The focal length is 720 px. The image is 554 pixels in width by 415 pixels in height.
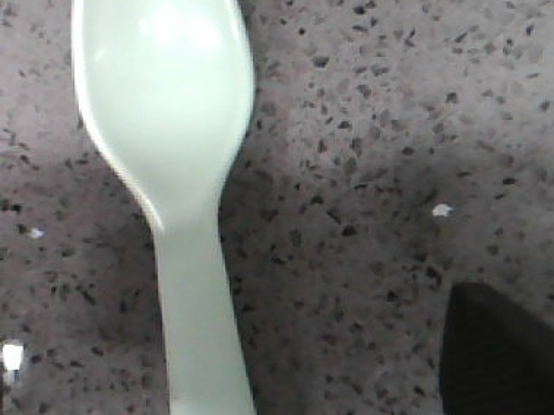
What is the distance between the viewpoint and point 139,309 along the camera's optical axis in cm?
14.8

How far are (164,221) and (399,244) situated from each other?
0.048 m

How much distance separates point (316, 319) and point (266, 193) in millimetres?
28

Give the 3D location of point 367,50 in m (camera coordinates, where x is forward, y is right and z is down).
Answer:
(0.146, 0.018, -0.032)

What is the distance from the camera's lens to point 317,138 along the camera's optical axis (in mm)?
147

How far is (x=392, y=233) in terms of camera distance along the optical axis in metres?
0.149

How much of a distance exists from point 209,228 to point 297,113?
3.0 cm

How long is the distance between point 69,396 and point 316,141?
0.240ft

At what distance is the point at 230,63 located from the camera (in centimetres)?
13.5

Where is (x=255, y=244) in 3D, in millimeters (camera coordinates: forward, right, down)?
(148, -4, 8)

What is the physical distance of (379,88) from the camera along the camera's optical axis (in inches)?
5.77

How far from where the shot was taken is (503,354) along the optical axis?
10.4 centimetres

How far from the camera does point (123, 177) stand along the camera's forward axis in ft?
0.453

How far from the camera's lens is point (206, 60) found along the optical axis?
0.134 m

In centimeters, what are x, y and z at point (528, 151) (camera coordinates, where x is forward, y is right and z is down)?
(14.9, 5.0, -1.1)

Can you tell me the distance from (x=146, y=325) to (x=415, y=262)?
0.056 m

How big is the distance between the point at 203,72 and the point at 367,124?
0.117ft

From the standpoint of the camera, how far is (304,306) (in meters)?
0.150
